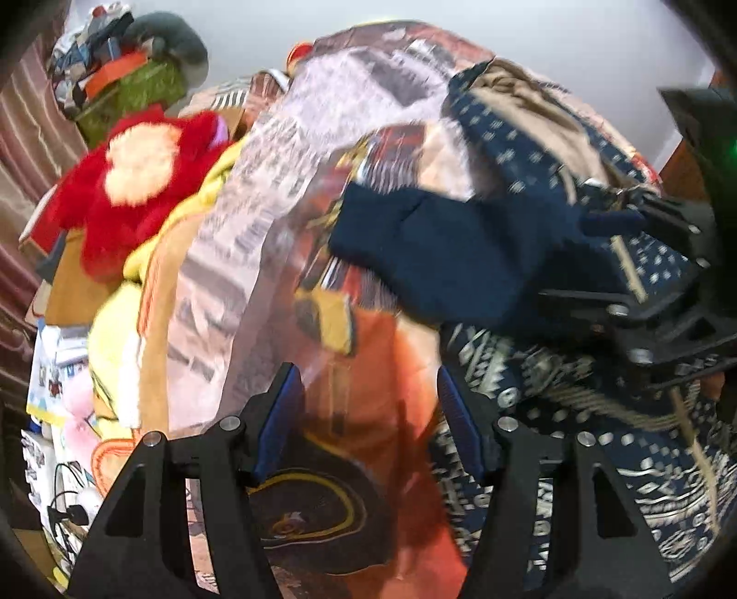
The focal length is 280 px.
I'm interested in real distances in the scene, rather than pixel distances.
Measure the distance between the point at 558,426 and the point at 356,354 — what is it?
154 millimetres

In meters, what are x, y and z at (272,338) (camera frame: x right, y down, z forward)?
(-0.052, 0.022, 0.144)

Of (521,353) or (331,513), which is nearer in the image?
(331,513)

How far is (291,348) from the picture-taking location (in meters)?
0.148

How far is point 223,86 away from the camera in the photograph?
0.569 metres

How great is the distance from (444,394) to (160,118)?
1.540 ft

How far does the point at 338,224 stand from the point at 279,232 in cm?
4.4

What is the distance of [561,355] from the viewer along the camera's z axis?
15.8cm

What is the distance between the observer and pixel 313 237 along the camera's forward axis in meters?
0.195

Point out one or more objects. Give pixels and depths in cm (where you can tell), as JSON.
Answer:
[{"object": "red plush toy", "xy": [138, 184], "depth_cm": 23.0}, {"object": "wooden door", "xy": [686, 161]}, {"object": "printed bedspread", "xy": [258, 230], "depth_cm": 17.8}]

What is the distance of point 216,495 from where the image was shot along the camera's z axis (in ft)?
0.152

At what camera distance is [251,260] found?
0.522 feet

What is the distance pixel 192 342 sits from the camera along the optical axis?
0.124m

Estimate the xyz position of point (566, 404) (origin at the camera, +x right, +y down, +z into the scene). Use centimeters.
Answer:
(14.1, 7.7, 15.6)

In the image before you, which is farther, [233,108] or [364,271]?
[233,108]

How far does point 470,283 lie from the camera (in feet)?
0.690

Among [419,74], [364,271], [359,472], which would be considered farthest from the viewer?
[419,74]

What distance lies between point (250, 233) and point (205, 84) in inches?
59.81
